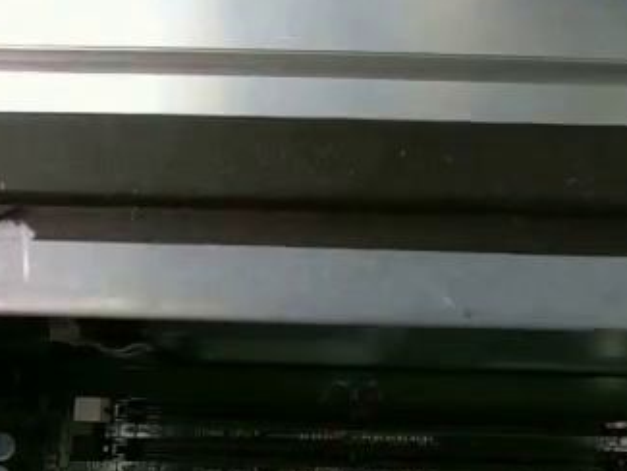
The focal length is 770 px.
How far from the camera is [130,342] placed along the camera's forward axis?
19.7 cm

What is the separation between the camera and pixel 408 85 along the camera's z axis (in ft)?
0.872

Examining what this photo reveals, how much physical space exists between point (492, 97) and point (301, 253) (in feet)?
0.693

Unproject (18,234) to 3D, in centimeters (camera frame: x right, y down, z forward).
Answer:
(-2.7, 0.0, 7.0)

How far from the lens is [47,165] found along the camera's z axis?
7.0 centimetres

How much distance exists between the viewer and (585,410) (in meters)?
0.210

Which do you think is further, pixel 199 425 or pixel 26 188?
pixel 199 425

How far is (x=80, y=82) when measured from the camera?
0.270 meters

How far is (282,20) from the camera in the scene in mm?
272

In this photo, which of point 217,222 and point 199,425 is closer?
point 217,222

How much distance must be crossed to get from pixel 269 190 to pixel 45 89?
22.5cm

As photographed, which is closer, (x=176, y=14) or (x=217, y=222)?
(x=217, y=222)

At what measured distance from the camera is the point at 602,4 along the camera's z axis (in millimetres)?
270

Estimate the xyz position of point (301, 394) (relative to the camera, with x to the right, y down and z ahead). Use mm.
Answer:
(-3, 45, 214)

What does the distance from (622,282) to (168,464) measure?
6.51 inches

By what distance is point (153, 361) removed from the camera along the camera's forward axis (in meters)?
0.216

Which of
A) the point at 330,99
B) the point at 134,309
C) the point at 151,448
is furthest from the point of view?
the point at 330,99

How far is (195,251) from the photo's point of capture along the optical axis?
0.069 m

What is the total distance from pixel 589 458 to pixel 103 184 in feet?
0.584

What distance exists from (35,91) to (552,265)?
0.785 ft

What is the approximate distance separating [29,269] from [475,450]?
0.165m

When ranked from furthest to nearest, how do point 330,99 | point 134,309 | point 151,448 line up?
point 330,99 → point 151,448 → point 134,309

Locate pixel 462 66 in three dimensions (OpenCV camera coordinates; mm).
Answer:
(51, -58, 267)
